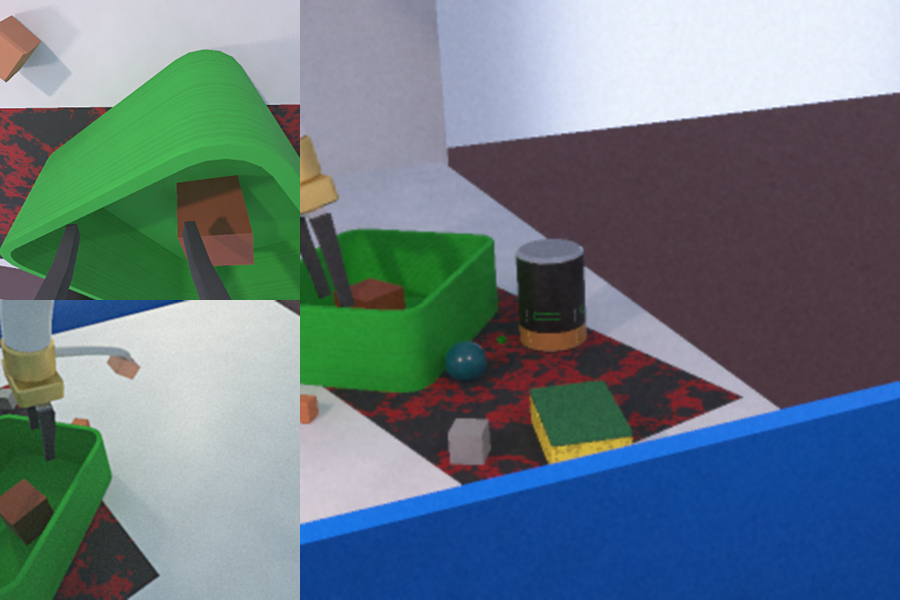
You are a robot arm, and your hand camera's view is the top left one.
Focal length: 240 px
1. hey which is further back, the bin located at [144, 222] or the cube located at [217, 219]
The bin.
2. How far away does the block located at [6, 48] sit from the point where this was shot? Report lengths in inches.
Approximately 5.2 inches.
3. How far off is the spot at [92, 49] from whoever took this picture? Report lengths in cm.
Approximately 15.2 centimeters.
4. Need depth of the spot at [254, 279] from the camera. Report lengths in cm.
Approximately 28.9 centimeters.
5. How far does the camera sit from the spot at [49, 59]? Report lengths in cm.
Approximately 15.8 centimeters.
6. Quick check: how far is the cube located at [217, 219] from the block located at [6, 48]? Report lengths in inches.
Approximately 7.3 inches.
